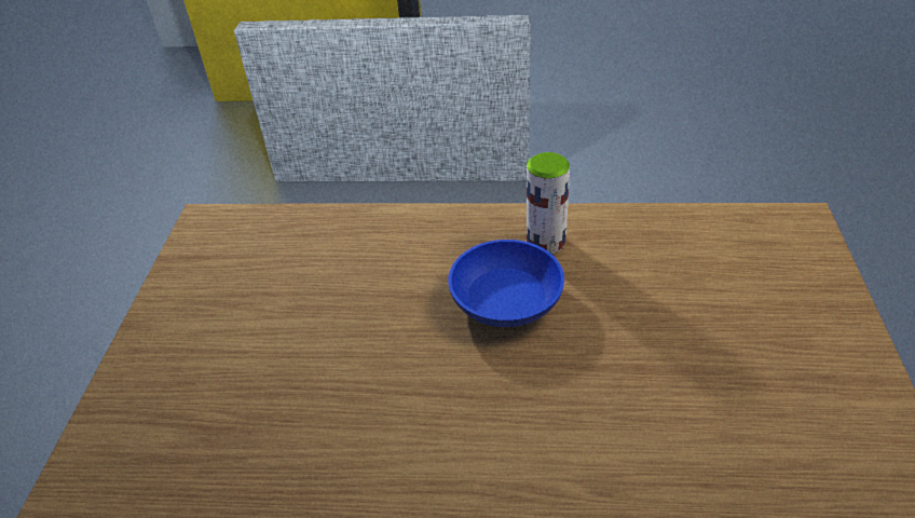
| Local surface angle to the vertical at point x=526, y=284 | 90 degrees |
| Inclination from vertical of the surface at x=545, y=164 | 90 degrees |
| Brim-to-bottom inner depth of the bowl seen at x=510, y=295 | 0.031 m |
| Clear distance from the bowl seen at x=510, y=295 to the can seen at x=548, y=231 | 0.019 m |
